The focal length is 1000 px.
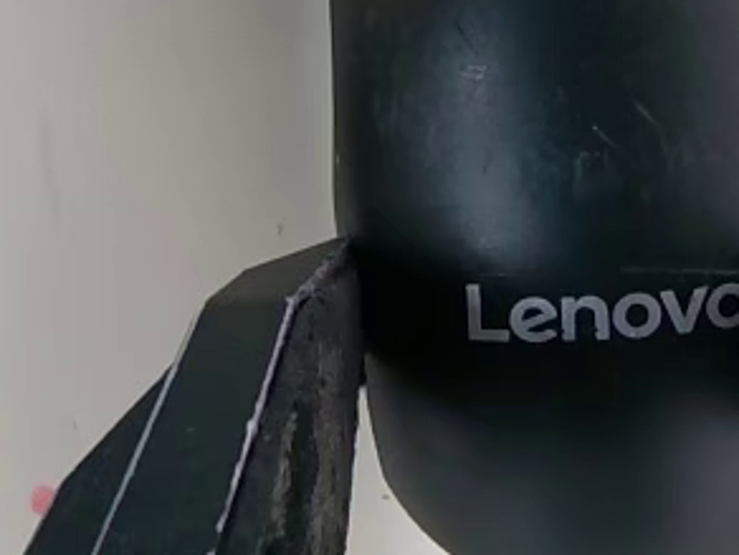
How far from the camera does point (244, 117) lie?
5.56 inches

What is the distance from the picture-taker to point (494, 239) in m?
0.091

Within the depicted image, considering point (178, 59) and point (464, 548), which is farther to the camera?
point (178, 59)

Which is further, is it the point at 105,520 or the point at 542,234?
the point at 542,234

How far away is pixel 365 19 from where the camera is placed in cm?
10.3

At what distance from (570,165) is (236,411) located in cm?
3.9

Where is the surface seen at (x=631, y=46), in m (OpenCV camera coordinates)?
(0.024, -0.022, 0.090)

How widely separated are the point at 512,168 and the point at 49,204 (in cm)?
7.9

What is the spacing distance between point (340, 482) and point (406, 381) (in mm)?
15

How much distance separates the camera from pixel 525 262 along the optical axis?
0.090 m

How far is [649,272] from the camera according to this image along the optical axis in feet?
0.286

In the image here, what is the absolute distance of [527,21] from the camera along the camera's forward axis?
0.092 m

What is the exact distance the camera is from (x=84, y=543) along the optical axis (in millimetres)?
63

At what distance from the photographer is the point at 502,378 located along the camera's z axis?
0.091m

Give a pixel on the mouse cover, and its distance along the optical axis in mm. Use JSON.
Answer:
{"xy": [580, 459], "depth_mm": 90}

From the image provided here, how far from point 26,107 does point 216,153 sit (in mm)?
28

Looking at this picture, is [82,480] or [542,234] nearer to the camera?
[82,480]

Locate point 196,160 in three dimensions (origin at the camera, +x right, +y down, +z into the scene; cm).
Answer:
(-2.4, -1.7, 14.2)
